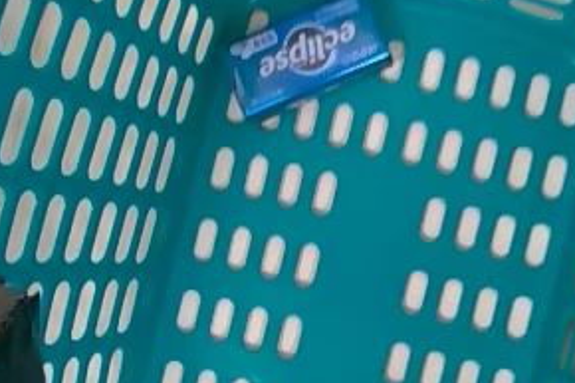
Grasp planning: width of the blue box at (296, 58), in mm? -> about 38 millimetres
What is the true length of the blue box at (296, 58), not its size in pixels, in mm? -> about 74 millimetres
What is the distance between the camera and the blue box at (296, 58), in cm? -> about 37.3 centimetres
